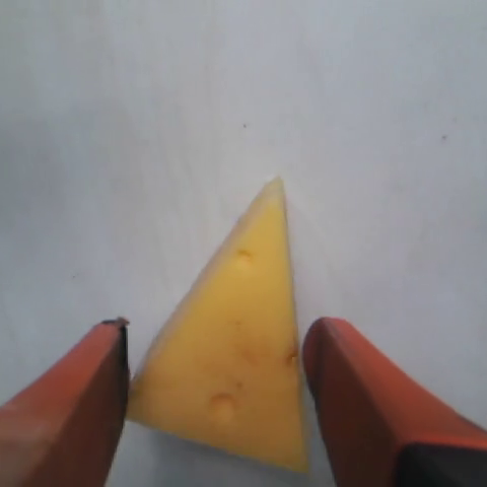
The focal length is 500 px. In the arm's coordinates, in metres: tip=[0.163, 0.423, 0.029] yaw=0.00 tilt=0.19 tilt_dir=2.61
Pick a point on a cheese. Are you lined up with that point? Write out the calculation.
Cheese: at (217, 383)
Going straight down, the gripper lands at: (223, 353)
Gap right in the picture ≈ -0.001 m
Gap up in the picture ≈ -0.007 m
Picture right, in the arm's axes = (cos(yaw), sin(yaw)) = (cos(0.00), sin(0.00)) = (1.000, 0.000)
Picture up, in the arm's axes = (-sin(yaw), cos(yaw)) = (0.000, 1.000)
Move = gap right × picture right + gap up × picture up = -0.001 × (1.000, 0.000) + (-0.007) × (0.000, 1.000) = (-0.001, -0.007) m
Target = tip + move = (0.163, 0.423) + (-0.001, -0.007) = (0.162, 0.416) m
Distance to move = √((-0.001)² + (-0.007)²) = 0.007 m
Lined up (within 0.02 m)? 0.007 < 0.02, so yes
